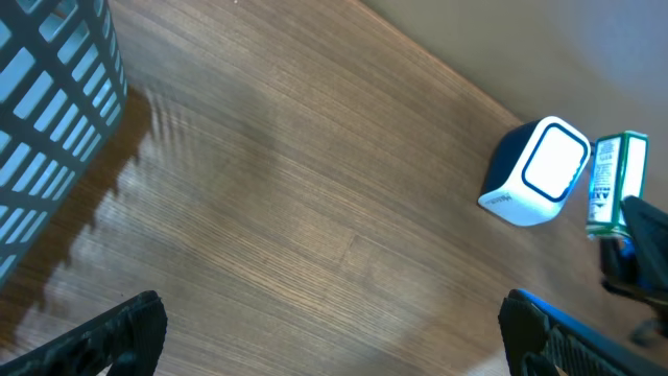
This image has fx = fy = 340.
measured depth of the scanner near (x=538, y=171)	0.407 m
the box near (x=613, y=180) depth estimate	0.317 m
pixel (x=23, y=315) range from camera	0.286 m
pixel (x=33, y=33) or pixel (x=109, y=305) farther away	pixel (x=109, y=305)
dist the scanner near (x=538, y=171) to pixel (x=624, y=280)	0.141 m
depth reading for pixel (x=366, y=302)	0.384 m
